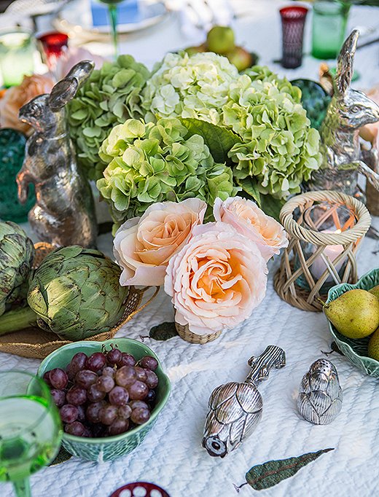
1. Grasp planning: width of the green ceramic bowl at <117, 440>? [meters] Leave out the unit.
0.122
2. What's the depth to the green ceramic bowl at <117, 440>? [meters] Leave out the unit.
0.812
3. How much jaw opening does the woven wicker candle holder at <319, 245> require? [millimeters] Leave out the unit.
96
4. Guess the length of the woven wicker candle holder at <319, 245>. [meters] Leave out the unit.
0.139
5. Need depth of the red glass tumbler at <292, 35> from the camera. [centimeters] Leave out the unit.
155.5
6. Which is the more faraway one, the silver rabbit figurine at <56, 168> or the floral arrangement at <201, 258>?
silver rabbit figurine
